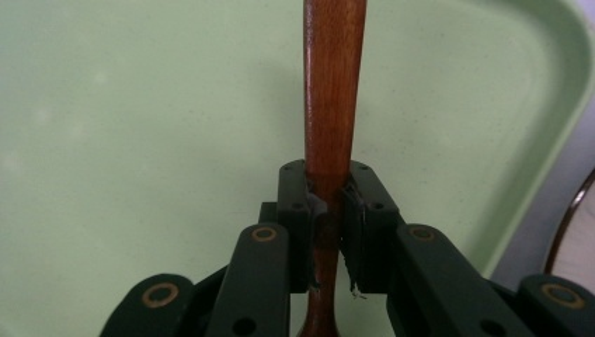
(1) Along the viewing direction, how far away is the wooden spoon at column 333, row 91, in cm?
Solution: 7.5 centimetres.
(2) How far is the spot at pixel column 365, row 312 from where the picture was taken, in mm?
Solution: 127 millimetres.
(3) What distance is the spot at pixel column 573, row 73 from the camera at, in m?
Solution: 0.110 metres.
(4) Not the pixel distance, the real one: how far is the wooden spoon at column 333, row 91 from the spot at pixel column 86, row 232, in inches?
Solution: I'd say 6.2 inches.
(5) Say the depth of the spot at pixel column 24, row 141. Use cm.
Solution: The depth is 17.3 centimetres.
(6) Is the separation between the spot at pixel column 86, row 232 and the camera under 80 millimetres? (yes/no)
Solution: No
